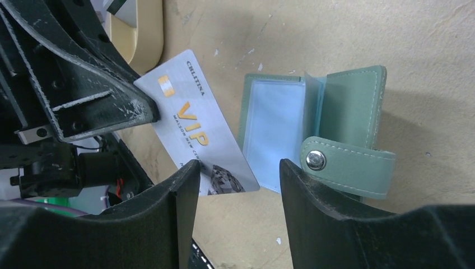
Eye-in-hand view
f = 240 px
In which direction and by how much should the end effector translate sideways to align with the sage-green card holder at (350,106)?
Just about 2.3 inches to the right.

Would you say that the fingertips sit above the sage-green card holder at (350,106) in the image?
No.

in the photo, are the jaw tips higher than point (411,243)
Yes.

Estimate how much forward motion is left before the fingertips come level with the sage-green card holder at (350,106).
That'd be 0.3 inches.

